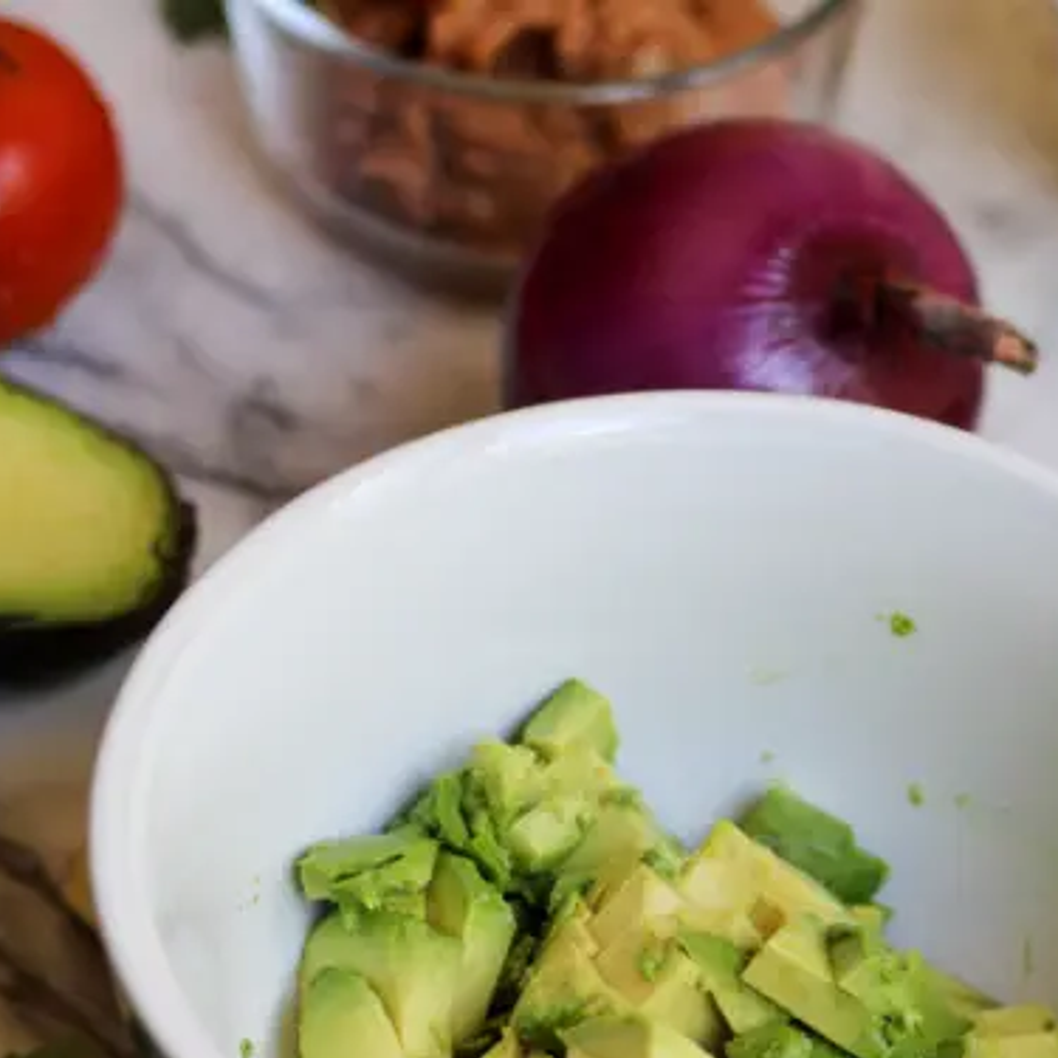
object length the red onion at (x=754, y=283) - 9.3 centimeters
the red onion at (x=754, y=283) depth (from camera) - 64.3 centimeters
